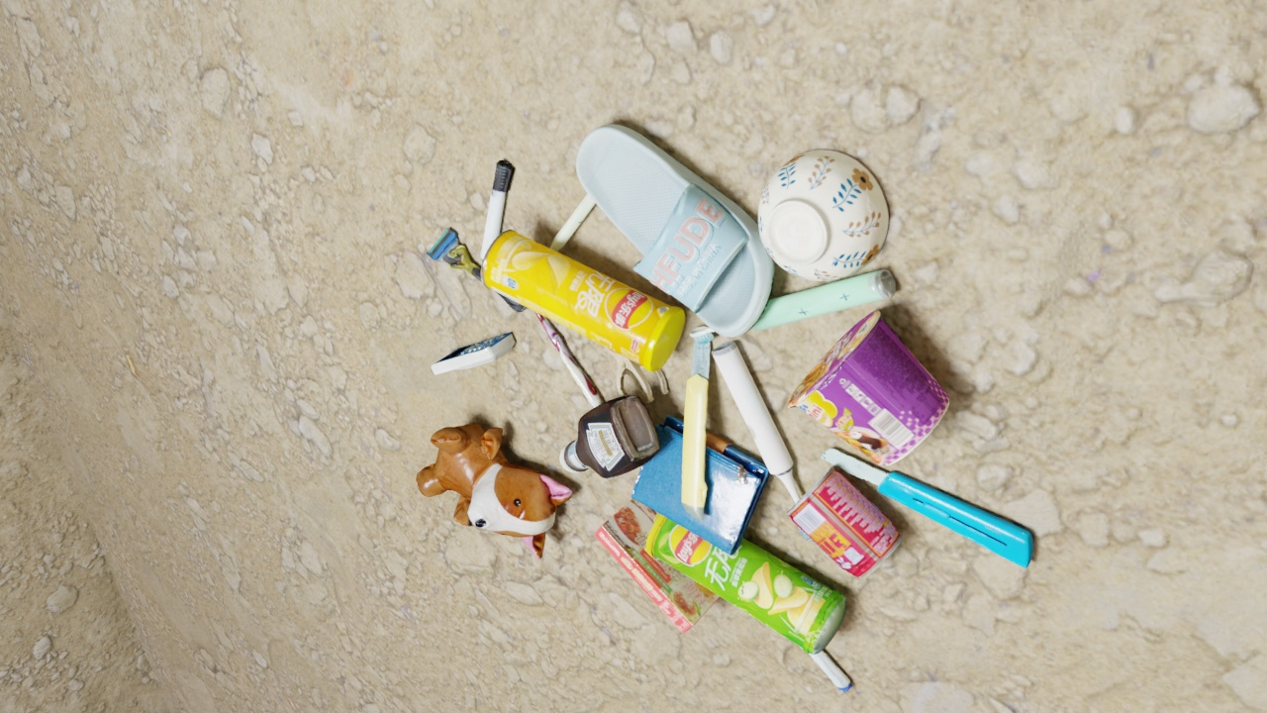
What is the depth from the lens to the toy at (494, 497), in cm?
116.7
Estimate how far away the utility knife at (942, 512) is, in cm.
84.0
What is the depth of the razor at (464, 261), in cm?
108.3
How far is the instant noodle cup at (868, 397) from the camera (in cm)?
78.0
